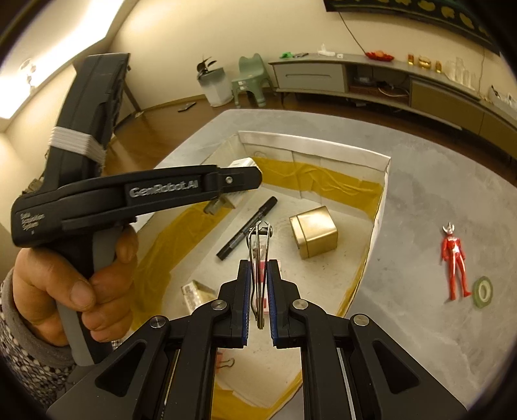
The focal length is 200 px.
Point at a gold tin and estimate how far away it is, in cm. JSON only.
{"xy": [313, 236], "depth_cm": 22.8}
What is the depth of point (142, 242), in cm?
22.1
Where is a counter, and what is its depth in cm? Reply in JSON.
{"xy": [420, 194], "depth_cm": 25.8}
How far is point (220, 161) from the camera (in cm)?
27.8
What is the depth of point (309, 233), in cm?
23.2
